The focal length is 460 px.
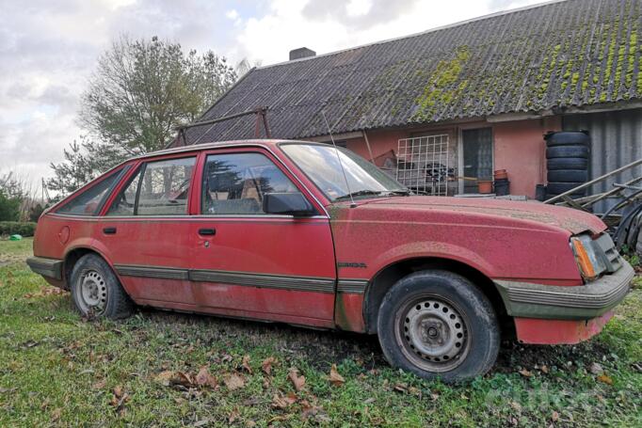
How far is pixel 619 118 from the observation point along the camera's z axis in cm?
887

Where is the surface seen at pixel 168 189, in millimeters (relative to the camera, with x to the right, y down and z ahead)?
(-1369, -220, 4133)

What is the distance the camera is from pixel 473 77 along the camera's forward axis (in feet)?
35.5

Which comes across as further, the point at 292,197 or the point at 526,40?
the point at 526,40

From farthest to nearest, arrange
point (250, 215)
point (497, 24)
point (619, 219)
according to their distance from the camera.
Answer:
point (497, 24) > point (619, 219) > point (250, 215)

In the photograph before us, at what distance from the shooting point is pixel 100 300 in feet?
14.6

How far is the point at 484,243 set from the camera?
2.74 metres

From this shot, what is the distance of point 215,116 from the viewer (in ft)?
51.8

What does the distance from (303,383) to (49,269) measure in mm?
3304

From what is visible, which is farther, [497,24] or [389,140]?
[497,24]

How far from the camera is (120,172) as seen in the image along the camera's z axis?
14.8 ft

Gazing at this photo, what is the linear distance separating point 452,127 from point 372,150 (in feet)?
6.57

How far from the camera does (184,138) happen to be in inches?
369

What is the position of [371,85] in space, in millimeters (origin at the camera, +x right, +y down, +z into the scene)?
(1402, -3589, 12773)

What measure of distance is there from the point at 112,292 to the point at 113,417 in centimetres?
204

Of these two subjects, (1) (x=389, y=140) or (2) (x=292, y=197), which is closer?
(2) (x=292, y=197)

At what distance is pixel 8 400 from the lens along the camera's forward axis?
107 inches

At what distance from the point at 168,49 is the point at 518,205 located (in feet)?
81.1

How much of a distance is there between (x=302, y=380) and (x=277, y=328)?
3.75 feet

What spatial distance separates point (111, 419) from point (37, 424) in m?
0.38

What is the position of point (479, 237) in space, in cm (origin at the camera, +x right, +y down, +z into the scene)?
(96, 14, 276)

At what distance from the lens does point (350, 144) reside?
1181 centimetres

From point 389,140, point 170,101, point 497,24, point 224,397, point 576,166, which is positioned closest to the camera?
point 224,397
